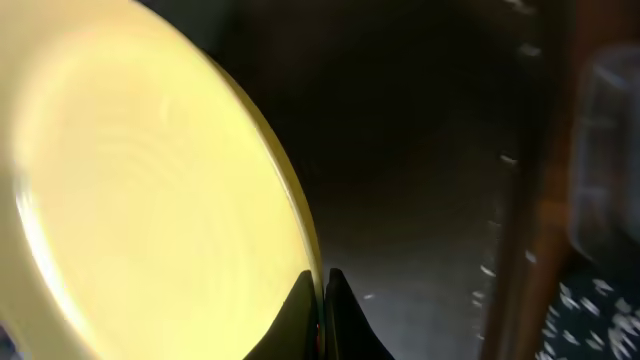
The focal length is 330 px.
quick check: the point at 479,311 or the plate seen at 149,180 closer to cam? -> The plate seen at 149,180
What distance separates the point at 163,122 from the camera? A rough figure will do. Write numbers in words. -> One hundred twenty-four millimetres
Which is closer to the camera if you compare the point at 460,40 and the point at 176,277? -> The point at 176,277
Of the point at 365,291 and the point at 151,113, which has the smaller depth? -> The point at 151,113
In the actual world, the plate seen at 149,180 is how far from the point at 151,113? A rough figure will do. Write numbers in words. -> Twenty-nine millimetres
How far from the camera would you say the point at 384,33 is? A rough figure will do. Write numbers in words. -> Two hundred eighty-one millimetres
